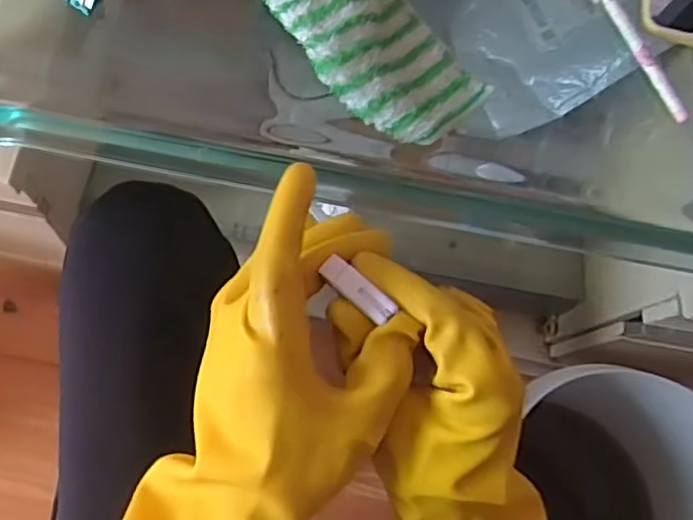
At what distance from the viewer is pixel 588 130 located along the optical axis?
2.451 feet

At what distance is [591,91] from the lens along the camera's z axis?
0.67 m

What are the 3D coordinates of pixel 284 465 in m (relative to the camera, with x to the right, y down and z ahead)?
(-0.027, 0.085, 0.271)

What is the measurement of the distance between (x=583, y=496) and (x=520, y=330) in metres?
0.20

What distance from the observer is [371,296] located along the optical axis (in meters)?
0.29

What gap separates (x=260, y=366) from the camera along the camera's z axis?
0.27 metres

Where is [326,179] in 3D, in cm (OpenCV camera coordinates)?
(-2.4, -9.0, 71.4)

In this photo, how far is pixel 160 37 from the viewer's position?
69.7 cm

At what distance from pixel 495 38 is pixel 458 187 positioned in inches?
6.79

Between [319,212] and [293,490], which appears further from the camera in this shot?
[319,212]

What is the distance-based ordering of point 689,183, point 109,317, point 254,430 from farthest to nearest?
1. point 689,183
2. point 109,317
3. point 254,430

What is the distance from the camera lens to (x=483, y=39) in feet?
2.44

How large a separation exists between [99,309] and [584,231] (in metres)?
0.53

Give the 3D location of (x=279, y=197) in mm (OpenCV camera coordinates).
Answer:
(-31, -28, 284)

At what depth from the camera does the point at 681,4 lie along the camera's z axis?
1.841ft

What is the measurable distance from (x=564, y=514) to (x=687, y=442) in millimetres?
185

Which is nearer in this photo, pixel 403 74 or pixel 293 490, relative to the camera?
pixel 293 490

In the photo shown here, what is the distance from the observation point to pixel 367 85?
393mm

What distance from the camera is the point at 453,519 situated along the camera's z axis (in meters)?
0.32

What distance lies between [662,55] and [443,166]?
22.2cm

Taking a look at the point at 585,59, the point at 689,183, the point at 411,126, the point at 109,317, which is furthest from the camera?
the point at 585,59

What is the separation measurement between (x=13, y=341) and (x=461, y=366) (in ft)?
2.29

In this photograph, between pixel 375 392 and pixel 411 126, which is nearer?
pixel 375 392
